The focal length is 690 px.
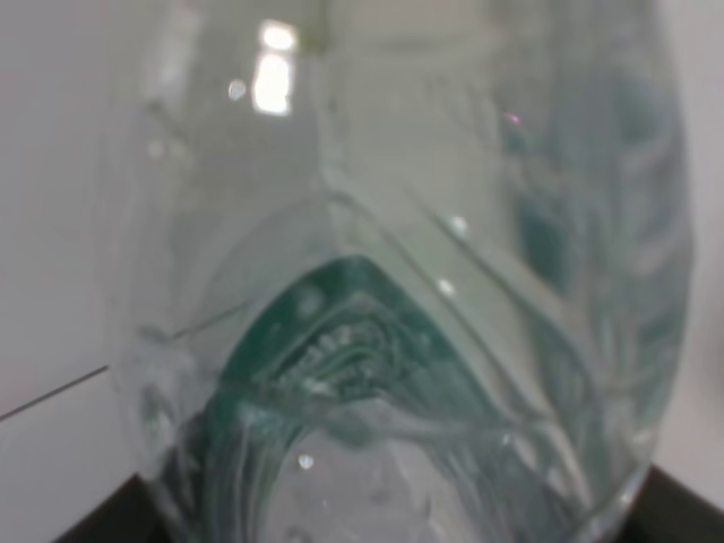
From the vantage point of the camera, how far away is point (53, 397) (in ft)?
1.12

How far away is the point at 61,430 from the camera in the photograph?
1.129ft

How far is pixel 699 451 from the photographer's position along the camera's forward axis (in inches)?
13.02

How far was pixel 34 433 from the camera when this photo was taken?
33.8 centimetres

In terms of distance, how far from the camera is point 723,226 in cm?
27.2
